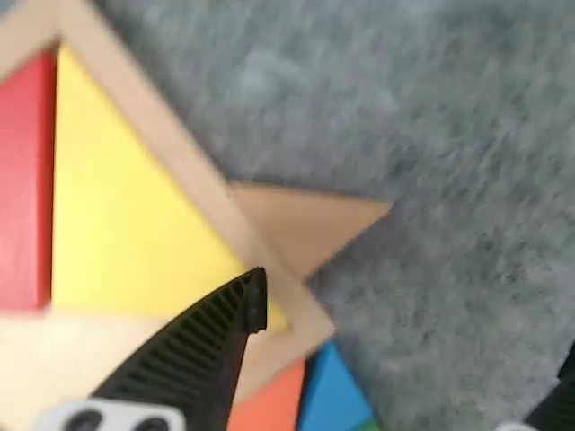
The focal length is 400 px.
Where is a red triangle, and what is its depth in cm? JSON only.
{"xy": [22, 180], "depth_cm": 10.6}
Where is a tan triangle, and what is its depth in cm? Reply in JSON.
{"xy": [310, 225], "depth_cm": 11.8}
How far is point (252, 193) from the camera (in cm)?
11.4
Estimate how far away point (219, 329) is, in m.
0.097
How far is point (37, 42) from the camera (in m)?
0.097
